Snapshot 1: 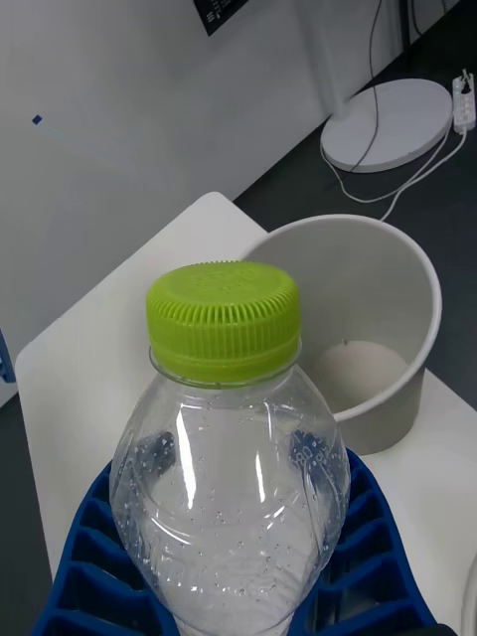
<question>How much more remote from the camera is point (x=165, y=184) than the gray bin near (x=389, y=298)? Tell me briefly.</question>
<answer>Around 128 cm deeper.</answer>
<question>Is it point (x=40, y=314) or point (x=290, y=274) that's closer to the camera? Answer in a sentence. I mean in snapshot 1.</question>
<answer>Point (x=290, y=274) is the nearer one.</answer>
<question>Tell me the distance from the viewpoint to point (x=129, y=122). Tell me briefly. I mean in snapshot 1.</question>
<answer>Somewhere near 149 cm.</answer>
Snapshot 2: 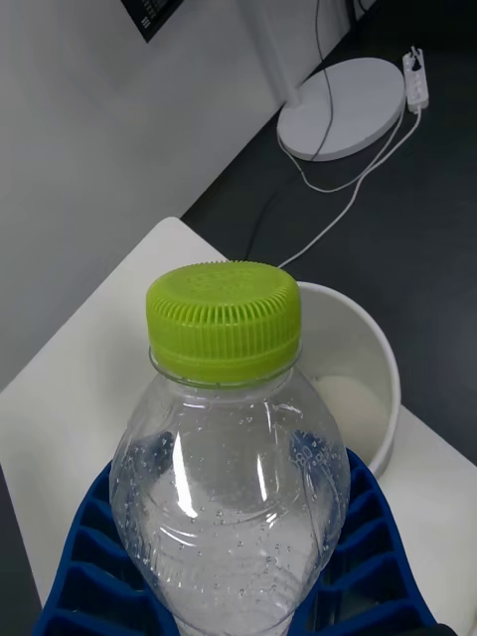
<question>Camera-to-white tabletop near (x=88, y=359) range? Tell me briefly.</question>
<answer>Roughly 77 cm from the viewpoint.</answer>
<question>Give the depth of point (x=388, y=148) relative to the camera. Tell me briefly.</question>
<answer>156 cm.</answer>
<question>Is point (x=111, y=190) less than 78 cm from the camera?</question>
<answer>nope</answer>
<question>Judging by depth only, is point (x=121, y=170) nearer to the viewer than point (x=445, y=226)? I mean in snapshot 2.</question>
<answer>nope</answer>
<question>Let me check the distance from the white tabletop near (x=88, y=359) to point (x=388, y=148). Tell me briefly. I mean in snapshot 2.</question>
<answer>Approximately 142 cm.</answer>
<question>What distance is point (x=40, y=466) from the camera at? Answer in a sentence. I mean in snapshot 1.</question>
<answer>It's about 68 cm away.</answer>
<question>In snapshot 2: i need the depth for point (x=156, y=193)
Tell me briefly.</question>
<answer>Maybe 175 cm.</answer>
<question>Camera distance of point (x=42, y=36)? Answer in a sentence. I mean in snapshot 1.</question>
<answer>It's roughly 121 cm from the lens.</answer>
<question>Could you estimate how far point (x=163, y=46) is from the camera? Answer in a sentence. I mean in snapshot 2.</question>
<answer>I'd say 144 cm.</answer>
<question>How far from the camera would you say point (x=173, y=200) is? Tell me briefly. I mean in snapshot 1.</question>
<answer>Close to 178 cm.</answer>
